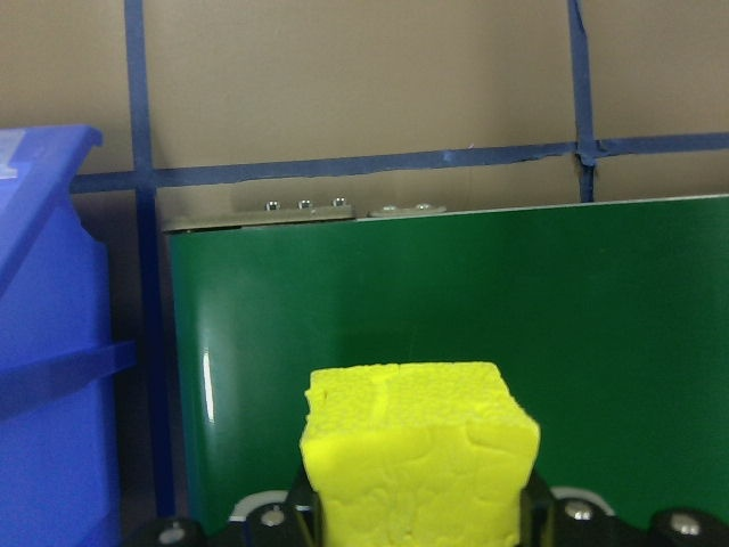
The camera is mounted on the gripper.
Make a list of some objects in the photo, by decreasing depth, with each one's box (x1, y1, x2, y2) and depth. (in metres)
- green panel: [172, 197, 729, 530]; 0.222 m
- blue plastic bin: [0, 126, 134, 547]; 0.217 m

